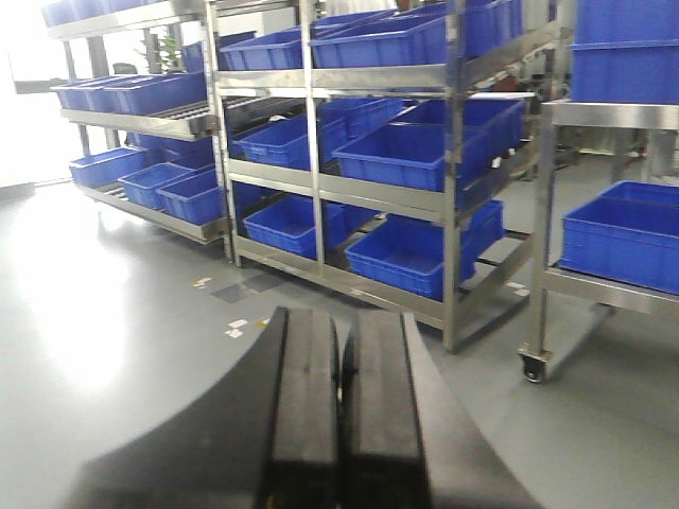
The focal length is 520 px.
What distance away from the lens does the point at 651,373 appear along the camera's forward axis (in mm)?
1628

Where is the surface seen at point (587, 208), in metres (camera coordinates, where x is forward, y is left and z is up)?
(1.643, -0.786, 0.070)

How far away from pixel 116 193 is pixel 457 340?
7.844 ft

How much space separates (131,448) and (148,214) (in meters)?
2.983

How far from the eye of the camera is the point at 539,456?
52.17 inches

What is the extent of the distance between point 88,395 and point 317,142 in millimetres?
1189

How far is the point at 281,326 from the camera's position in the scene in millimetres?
102

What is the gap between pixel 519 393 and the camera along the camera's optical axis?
5.143 feet

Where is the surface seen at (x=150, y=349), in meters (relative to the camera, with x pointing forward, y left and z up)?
(1.921, 0.669, -0.433)

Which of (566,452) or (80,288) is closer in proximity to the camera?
(566,452)

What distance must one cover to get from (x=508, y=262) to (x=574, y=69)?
2.732 feet

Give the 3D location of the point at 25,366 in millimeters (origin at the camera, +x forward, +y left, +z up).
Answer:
(1844, 1078, -475)

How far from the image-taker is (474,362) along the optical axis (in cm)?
173.5

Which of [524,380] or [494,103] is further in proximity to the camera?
[494,103]

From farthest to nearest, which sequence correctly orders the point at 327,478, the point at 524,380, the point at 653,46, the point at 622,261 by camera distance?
the point at 524,380, the point at 622,261, the point at 653,46, the point at 327,478

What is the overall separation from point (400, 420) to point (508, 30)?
79.85 inches

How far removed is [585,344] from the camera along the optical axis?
180.9 cm

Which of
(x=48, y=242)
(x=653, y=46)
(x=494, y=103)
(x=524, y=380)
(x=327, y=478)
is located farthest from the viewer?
(x=48, y=242)

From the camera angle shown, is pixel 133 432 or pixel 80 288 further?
pixel 80 288

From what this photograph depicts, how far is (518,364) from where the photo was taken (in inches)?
67.28

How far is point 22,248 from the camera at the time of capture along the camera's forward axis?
299.3 cm

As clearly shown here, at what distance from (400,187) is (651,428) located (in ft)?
3.215

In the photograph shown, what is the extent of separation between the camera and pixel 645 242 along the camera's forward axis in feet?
4.522
